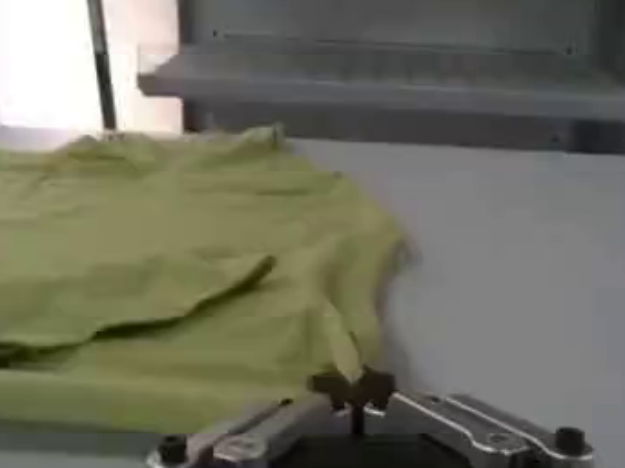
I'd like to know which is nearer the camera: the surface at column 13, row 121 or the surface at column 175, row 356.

The surface at column 175, row 356

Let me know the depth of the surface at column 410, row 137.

142.5 centimetres

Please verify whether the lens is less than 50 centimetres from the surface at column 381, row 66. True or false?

False

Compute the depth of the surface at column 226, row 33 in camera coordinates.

141.6 centimetres

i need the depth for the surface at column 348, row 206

40.0 centimetres

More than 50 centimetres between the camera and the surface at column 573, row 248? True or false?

False

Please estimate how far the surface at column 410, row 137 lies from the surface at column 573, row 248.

109.7 centimetres

